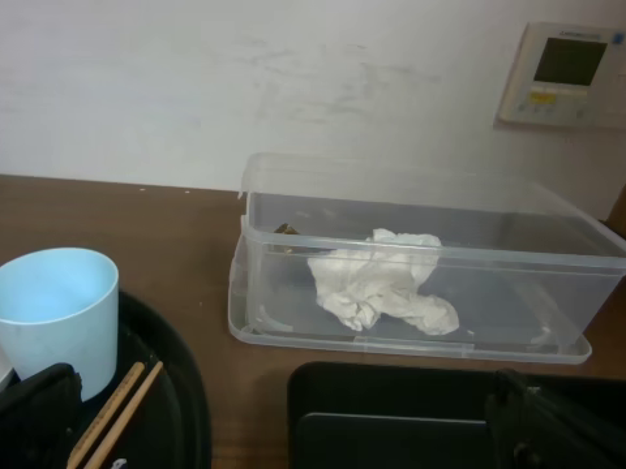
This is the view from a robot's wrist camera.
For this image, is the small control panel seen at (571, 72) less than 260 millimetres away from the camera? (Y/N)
N
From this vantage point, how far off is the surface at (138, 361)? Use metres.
about 0.307 metres
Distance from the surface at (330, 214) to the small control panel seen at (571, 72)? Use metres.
about 0.388 metres
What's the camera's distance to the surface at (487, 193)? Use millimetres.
about 489 millimetres
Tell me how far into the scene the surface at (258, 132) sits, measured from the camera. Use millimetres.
about 583 millimetres
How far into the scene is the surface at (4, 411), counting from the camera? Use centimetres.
about 6.7 centimetres
